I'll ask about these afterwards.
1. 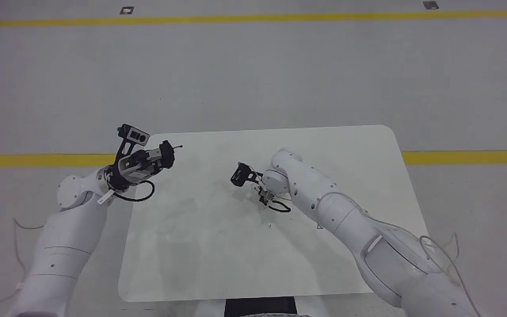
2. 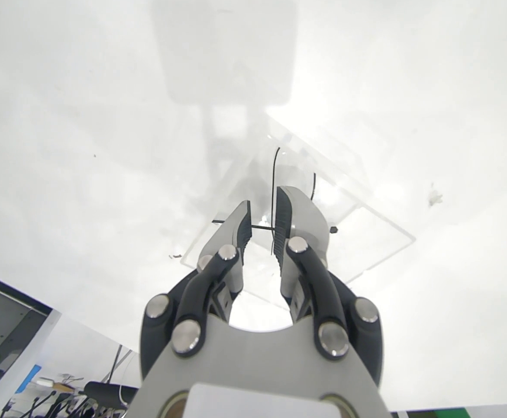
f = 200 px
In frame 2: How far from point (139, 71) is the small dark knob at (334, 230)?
About 0.154 meters
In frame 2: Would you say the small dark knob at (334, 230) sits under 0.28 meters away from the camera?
Yes
